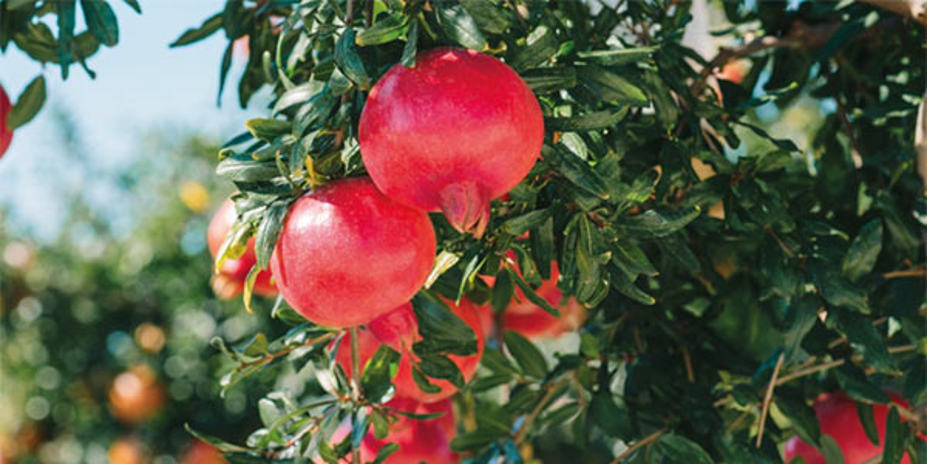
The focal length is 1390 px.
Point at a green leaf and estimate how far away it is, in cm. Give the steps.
Pixel: (657, 223)
Edges: (615, 228), (700, 214)
Size in the image = sqrt((700 - 615)**2 + (228 - 214)**2) = 86 px
Real size ~ 4.8 cm
Distance from the camera = focal length * real size / size in the image = 1390 * 4.8 / 86 = 77.6 cm
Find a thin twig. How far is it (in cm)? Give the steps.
Pixel: (768, 398)
Edges: (757, 447), (780, 353)
Size in the image = sqrt((780 - 757)**2 + (447 - 353)**2) = 97 px
Real size ~ 6.3 cm
Distance from the camera = focal length * real size / size in the image = 1390 * 6.3 / 97 = 90.3 cm
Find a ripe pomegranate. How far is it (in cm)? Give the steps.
Pixel: (450, 133)
Edges: (360, 141), (543, 127)
Size in the image = sqrt((543 - 360)**2 + (141 - 127)**2) = 184 px
Real size ~ 8.8 cm
Distance from the camera = focal length * real size / size in the image = 1390 * 8.8 / 184 = 66.5 cm
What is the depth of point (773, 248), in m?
0.89
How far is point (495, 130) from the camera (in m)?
0.66
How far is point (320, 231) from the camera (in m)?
0.72
